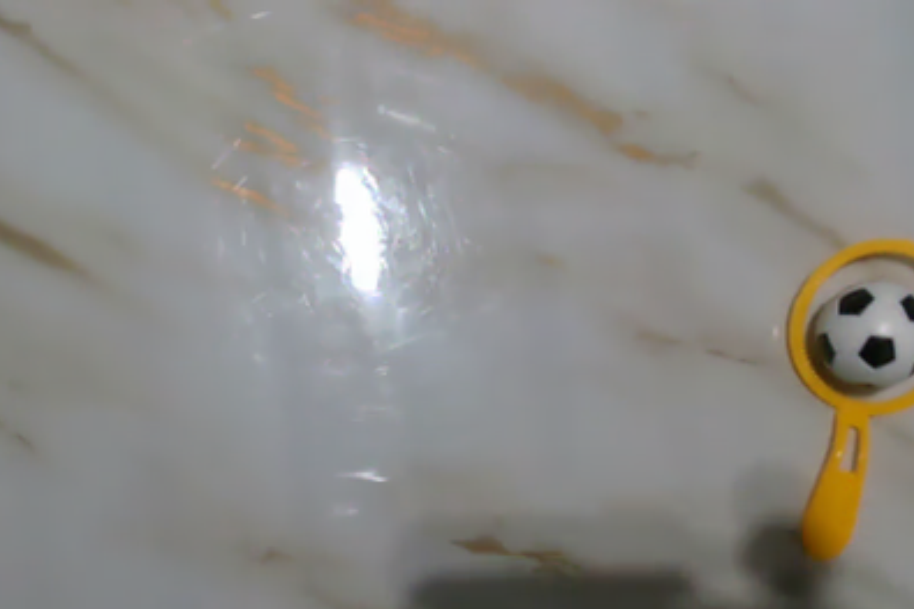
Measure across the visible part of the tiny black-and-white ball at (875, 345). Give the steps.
Physical size ≈ 3.2 cm
Endpoints: (857, 289), (889, 385)
Size in pixels = √((889 − 857)² + (385 − 289)²) = 101 px
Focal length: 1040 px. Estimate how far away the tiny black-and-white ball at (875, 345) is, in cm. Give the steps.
Distance = focal length × physical size / size in pixels = 1040 × 3.2 / 101 = 33.0 cm
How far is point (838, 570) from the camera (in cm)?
36.6
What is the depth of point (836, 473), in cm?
36.4
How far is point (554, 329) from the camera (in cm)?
36.1
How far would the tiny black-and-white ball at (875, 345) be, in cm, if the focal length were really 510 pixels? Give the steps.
Distance = focal length × physical size / size in pixels = 510 × 3.2 / 101 = 16.2 cm
